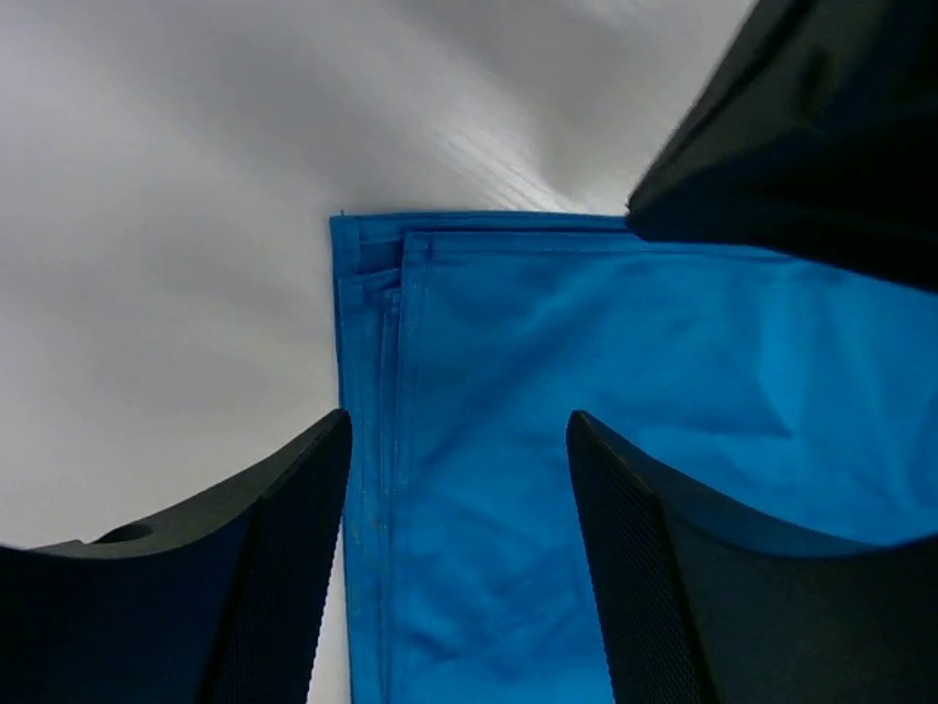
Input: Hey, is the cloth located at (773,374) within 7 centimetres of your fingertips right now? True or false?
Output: False
